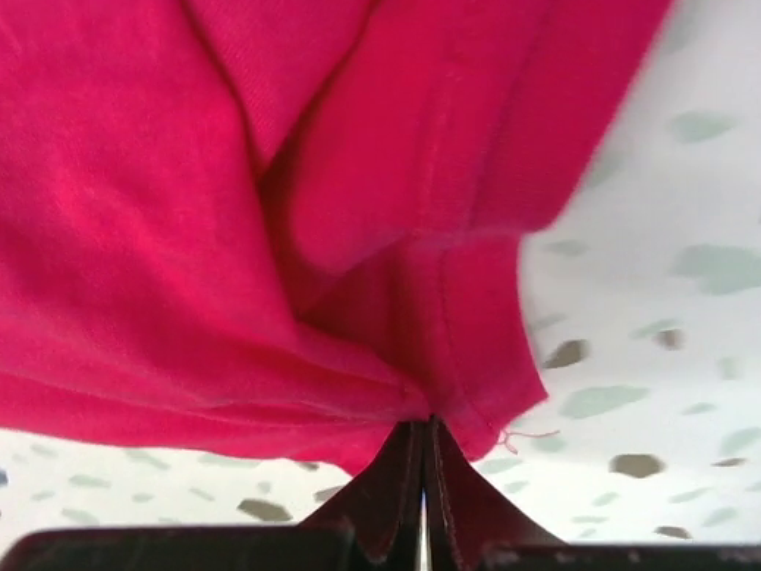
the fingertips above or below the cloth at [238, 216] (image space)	below
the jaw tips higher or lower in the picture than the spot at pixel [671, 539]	higher
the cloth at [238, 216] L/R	left
